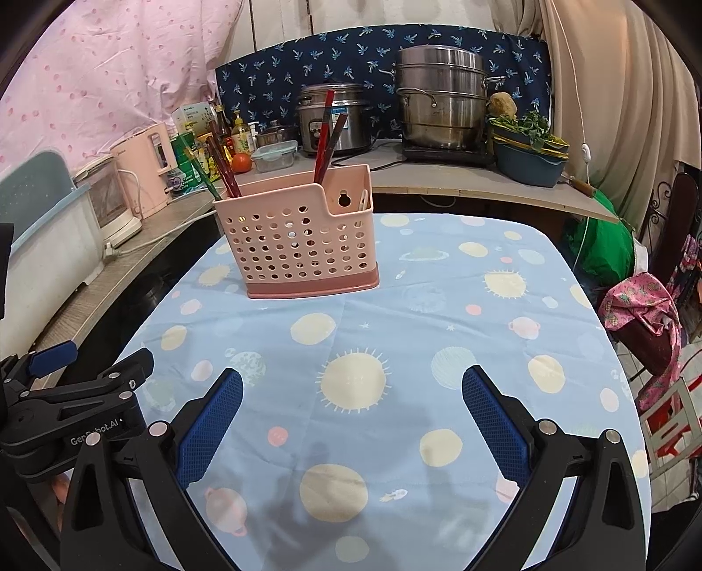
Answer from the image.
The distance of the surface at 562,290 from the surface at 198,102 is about 56.3 inches.
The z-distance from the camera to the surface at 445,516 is 5.6 inches.
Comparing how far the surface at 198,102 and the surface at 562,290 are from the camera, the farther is the surface at 198,102.
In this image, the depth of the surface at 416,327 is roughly 11.4 inches.
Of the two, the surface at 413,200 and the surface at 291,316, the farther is the surface at 413,200.
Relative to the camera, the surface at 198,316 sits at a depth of 13.6 inches.
